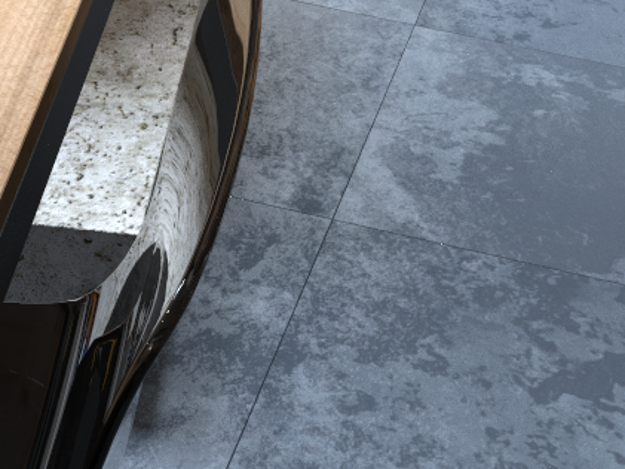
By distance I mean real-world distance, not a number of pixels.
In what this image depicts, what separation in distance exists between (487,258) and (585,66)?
0.70 metres

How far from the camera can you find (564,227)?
6.93 feet

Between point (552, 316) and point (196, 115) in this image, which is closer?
point (196, 115)

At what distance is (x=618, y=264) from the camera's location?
80.5 inches

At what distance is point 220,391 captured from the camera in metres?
1.73

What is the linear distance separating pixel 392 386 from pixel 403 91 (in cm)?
80

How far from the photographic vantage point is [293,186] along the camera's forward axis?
2135 mm

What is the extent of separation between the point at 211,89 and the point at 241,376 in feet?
3.15

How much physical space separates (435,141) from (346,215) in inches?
11.4

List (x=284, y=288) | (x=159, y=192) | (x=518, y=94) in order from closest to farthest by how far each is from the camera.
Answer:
(x=159, y=192), (x=284, y=288), (x=518, y=94)

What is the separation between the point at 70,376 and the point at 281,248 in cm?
91

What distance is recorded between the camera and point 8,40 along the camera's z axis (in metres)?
0.97

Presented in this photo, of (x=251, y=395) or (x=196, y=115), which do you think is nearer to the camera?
(x=196, y=115)

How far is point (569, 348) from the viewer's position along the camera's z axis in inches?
73.7

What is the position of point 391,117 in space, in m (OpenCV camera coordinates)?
(0.14, -0.21, 2.33)

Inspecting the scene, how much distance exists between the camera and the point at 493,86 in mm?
2458

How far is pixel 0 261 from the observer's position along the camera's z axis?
32.7 inches

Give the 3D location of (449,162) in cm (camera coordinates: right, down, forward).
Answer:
(23, -12, 223)

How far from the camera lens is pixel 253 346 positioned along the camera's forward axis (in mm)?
1812

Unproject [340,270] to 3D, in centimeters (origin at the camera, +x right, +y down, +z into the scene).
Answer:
(4, 5, 197)

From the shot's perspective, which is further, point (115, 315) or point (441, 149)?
point (441, 149)

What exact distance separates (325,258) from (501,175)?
40 centimetres

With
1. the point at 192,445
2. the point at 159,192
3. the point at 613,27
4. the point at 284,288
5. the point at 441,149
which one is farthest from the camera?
the point at 613,27
